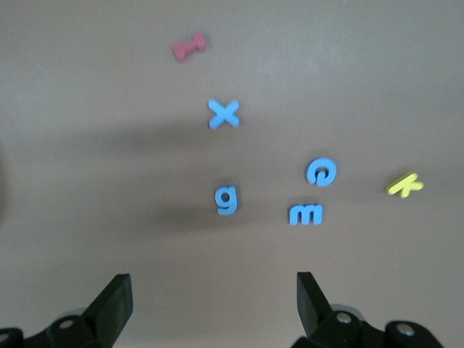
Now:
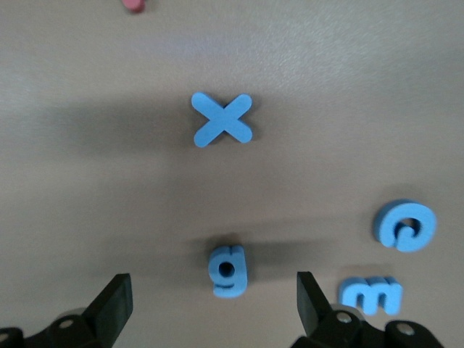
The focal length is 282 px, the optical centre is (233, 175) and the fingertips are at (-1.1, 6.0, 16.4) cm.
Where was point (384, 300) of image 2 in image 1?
[313, 215]
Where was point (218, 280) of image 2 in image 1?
[220, 204]
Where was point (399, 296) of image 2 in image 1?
[320, 212]
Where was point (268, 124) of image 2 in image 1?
[247, 117]
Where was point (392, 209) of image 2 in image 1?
[313, 162]
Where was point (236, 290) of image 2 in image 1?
[231, 209]
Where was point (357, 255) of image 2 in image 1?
[297, 190]
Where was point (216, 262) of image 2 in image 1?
[219, 193]
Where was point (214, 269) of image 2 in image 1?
[218, 197]
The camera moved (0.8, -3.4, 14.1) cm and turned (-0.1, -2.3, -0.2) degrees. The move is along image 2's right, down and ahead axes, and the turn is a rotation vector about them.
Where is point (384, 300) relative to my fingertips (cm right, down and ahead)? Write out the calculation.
Match in image 1: (313, 215)
Lens distortion: small
Corrected for the turn = (313, 215) rotated by (0.1, 2.3, 0.2) degrees = (325, 215)
Disparity in y = 215 − 300 = -85 px
Pixels from centre = 215 − 175 = 40 px
Depth = (focal length × move down − pixels from centre × move ahead) ÷ disparity = (282 × (-3.4) − 40 × 14.1) ÷ (-85) = (-958.8 − 564) ÷ (-85) = -1522.8 ÷ (-85) = 17.9 cm
Right of the camera ≈ 9.7 cm
Down from the camera ≈ 8.1 cm
From the fingertips = (right, down, depth) − fingertips = (9.7, 8.1, 17.9) − (-1.1, 6.0, 16.4) = (10.8, 2.1, 1.5) cm
Would the fingertips close on that exact spot? no
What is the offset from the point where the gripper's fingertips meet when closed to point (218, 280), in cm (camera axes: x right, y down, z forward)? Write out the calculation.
Match in image 1: (220, 204)
Lens distortion: small
Corrected for the turn = (220, 204) rotated by (0.1, 2.3, 0.2) degrees = (231, 203)
Disparity in y = 203 − 280 = -77 px
Pixels from centre = 203 − 175 = 28 px
Depth = (focal length × move down − pixels from centre × move ahead) ÷ disparity = (282 × (-3.4) − 28 × 14.1) ÷ (-77) = (-958.8 − 394.8) ÷ (-77) = -1353.6 ÷ (-77) = 17.6 cm
Right of the camera = (x − centre x) × depth ÷ focal length = (218 − 233) × 17.6 ÷ 282 = -0.9 cm
Down from the camera = (y − centre y) × depth ÷ focal length = (280 − 175) × 17.6 ÷ 282 = 6.6 cm
From the fingertips = (right, down, depth) − fingertips = (-0.9, 6.6, 17.6) − (-1.1, 6.0, 16.4) = (0.2, 0.6, 1.2) cm
Would the fingertips close on that exact spot? maybe
